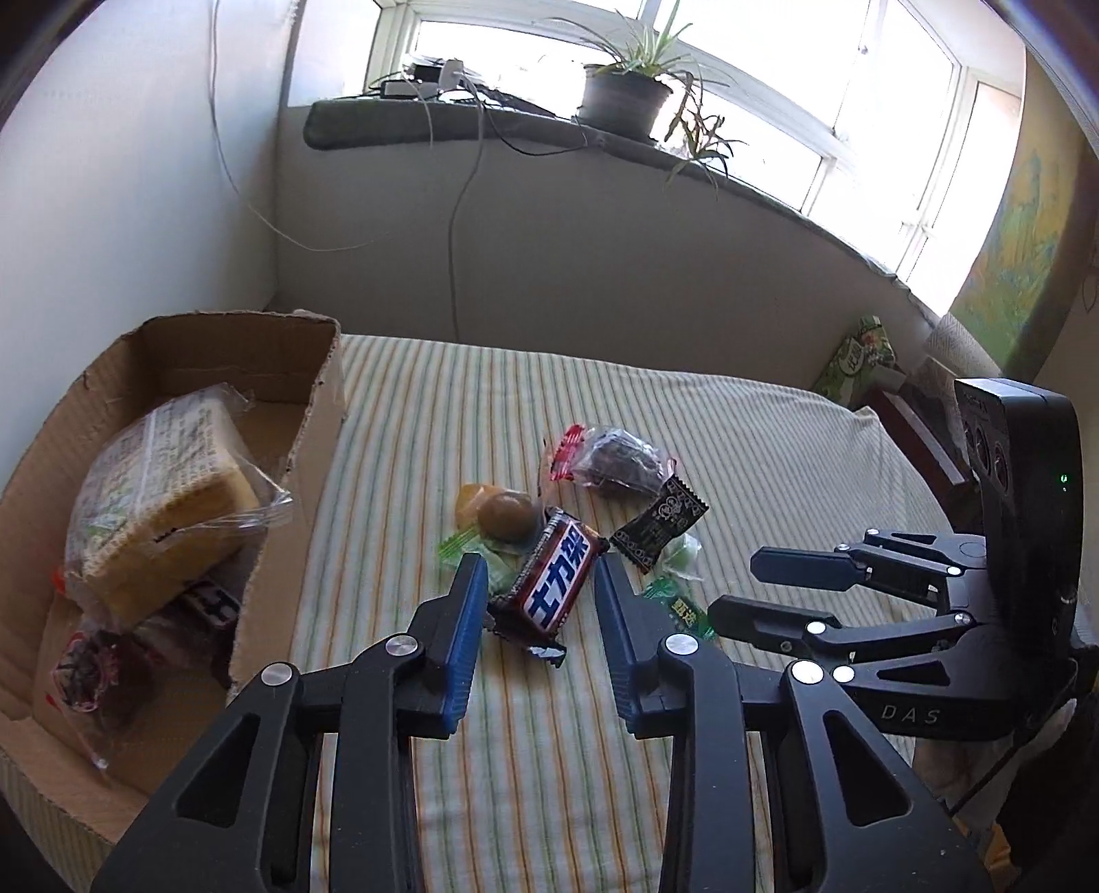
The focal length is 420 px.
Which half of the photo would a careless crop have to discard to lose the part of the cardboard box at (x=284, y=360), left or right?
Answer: left
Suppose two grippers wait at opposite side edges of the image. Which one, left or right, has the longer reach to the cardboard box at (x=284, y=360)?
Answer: right
